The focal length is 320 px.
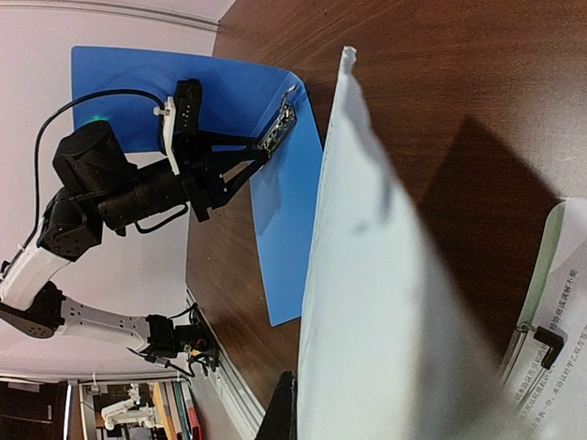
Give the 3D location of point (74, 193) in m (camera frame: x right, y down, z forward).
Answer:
(-0.232, -0.028, 0.283)

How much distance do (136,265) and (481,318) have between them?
0.81 m

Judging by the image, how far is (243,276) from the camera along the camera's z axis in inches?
17.38

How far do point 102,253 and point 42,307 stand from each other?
32.7cm

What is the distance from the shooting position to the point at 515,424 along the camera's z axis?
11.2cm

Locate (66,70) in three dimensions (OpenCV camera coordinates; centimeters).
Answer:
(-55.9, -36.7, 58.7)

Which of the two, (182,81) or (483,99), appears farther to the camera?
(182,81)

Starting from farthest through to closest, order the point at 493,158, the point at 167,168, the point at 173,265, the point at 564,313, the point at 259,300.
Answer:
the point at 173,265 > the point at 259,300 > the point at 167,168 > the point at 493,158 > the point at 564,313

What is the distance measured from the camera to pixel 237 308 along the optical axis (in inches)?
18.02

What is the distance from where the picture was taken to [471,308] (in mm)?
153

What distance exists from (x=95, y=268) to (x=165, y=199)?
553 mm

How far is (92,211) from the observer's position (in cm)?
30.8

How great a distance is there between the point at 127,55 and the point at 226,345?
452 millimetres

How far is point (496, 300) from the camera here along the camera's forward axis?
0.14 meters

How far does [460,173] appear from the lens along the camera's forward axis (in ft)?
0.54

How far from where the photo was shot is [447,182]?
173 millimetres

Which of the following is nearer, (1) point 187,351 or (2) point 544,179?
(2) point 544,179

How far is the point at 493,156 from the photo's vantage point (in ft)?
0.48

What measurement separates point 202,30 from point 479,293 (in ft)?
2.91

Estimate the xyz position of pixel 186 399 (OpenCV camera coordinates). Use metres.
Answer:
(-0.316, 0.530, 0.808)

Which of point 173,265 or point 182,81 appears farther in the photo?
point 173,265

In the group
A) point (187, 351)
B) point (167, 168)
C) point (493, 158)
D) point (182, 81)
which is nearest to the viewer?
point (493, 158)

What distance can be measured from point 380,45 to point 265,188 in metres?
0.22
